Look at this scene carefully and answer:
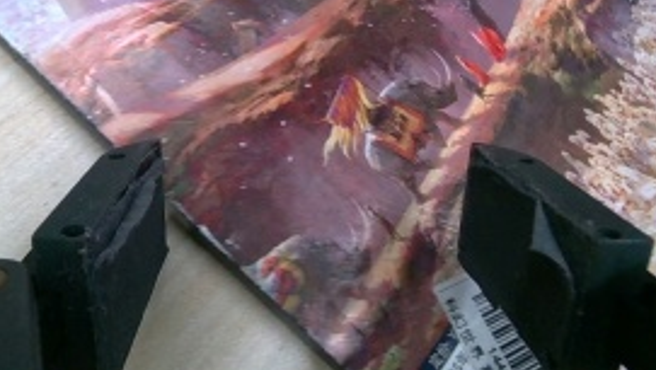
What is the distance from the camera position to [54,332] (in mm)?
62

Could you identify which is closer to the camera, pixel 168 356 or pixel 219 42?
pixel 168 356

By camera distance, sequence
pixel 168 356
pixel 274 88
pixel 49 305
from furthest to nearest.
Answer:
pixel 274 88
pixel 168 356
pixel 49 305

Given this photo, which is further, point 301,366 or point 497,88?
point 497,88

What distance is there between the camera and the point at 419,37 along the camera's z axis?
0.137m

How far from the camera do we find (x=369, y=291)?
0.107 m

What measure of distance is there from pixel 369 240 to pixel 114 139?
0.057 metres

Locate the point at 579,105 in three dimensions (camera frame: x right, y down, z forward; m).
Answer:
(0.065, -0.021, 0.144)

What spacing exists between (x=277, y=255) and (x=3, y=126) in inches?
2.59

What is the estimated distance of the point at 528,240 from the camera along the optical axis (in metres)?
0.081

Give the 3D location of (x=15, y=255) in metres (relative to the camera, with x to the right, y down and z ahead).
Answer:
(-0.061, 0.014, 0.096)

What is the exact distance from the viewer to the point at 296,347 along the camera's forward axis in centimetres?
10.6

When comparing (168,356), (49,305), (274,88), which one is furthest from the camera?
(274,88)

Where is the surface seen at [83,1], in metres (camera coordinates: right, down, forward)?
(-0.057, -0.043, 0.114)

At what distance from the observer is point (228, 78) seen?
0.117m

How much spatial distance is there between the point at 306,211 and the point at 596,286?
0.180 feet

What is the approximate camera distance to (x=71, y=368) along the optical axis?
64 mm

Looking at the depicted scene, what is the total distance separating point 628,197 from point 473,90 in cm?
4.6

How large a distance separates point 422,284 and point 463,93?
0.051 metres

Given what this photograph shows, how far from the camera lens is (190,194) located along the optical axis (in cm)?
10.4

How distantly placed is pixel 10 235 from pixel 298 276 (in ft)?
0.189

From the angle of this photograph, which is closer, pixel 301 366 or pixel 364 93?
pixel 301 366

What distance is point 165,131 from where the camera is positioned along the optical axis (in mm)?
108
